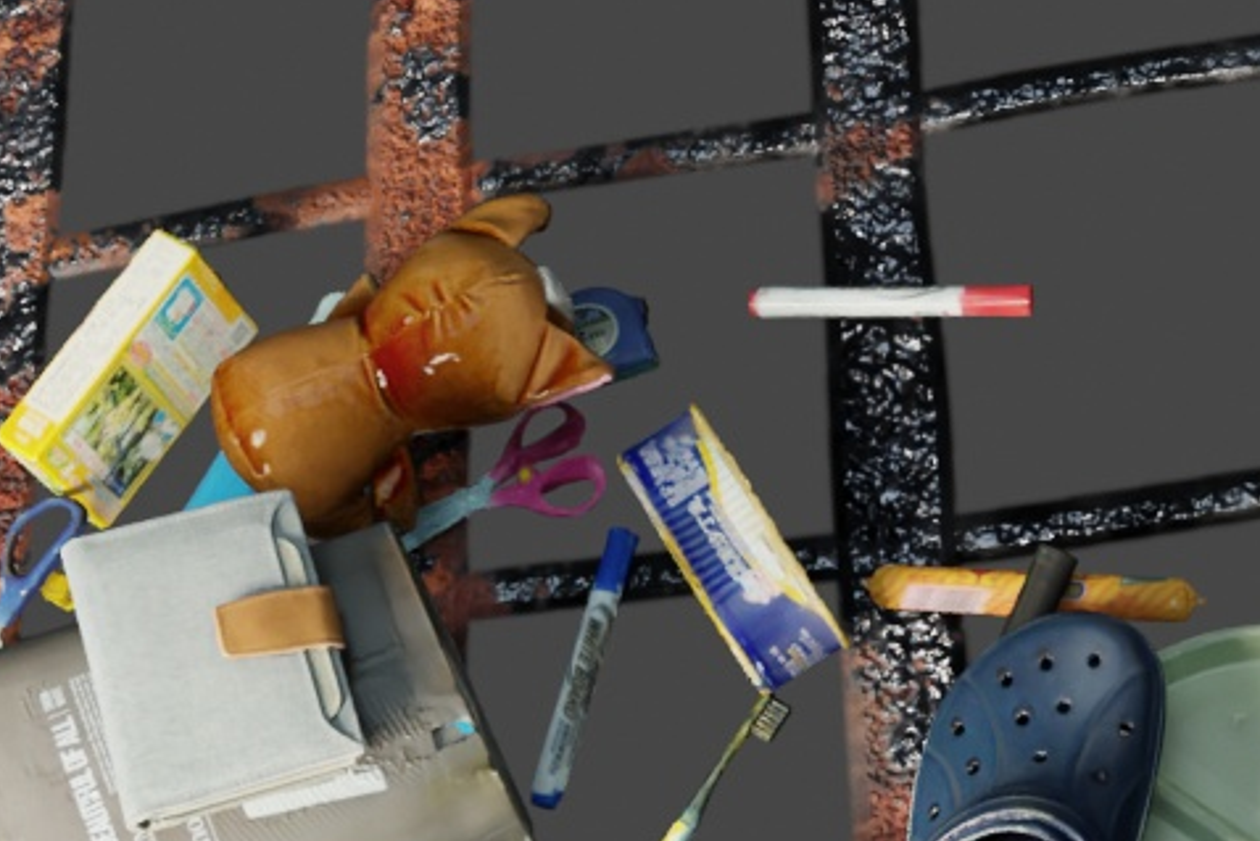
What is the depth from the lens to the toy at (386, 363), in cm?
121.5
